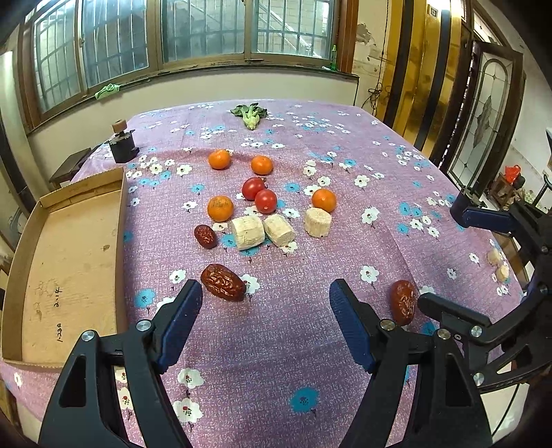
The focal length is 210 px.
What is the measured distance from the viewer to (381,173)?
0.365 metres

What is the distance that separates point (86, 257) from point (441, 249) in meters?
0.498

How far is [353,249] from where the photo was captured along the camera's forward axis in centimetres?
23.9

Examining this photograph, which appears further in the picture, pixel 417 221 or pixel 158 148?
pixel 158 148

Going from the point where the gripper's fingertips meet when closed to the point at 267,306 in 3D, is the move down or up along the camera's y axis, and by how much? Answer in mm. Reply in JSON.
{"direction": "down", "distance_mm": 40}

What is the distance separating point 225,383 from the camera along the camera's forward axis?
13.4 centimetres

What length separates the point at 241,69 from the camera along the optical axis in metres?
1.078

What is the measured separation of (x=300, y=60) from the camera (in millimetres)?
1135

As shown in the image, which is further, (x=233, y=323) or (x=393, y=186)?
(x=393, y=186)

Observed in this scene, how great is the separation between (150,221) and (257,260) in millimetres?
158

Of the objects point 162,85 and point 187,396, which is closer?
point 187,396

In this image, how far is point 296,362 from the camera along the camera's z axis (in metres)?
0.151

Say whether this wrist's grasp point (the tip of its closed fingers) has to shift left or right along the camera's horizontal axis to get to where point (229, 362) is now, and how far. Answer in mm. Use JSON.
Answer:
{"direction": "left", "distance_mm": 30}

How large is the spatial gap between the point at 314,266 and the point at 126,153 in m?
0.431

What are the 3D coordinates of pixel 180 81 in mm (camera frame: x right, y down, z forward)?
(-543, -930, 1055)

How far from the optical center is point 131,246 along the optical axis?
0.754ft

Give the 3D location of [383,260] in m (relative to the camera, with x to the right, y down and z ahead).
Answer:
(0.142, 0.042, 0.226)

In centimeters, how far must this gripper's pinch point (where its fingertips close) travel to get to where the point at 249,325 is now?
7.1

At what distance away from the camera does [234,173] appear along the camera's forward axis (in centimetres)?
33.9

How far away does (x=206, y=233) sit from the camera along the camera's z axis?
227 millimetres

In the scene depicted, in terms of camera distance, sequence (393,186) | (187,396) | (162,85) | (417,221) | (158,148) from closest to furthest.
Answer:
(187,396), (417,221), (393,186), (158,148), (162,85)

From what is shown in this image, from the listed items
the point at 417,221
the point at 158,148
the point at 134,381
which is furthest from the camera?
the point at 158,148

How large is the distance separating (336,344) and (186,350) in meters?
0.132

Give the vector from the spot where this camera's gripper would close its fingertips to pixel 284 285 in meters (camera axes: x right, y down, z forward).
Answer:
(0.019, 0.024, 0.075)

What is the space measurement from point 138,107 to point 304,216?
4.842ft

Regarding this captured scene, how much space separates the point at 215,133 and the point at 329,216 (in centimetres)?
35.8

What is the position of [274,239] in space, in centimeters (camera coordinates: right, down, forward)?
(0.9, 1.4, 22.7)
